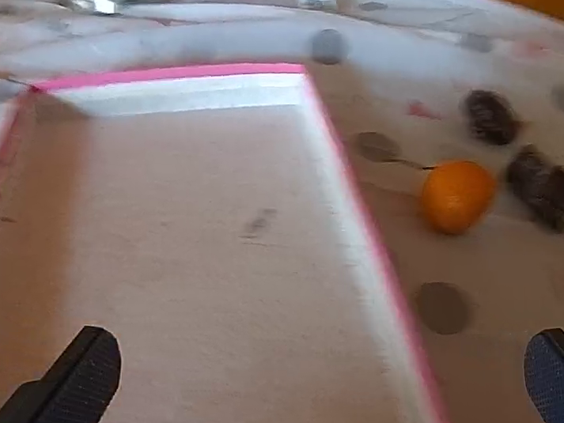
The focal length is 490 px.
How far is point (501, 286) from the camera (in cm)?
23.4
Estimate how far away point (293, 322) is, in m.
0.202
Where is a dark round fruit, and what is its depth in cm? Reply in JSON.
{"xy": [490, 119], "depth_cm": 31.3}
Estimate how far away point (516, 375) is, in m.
0.196
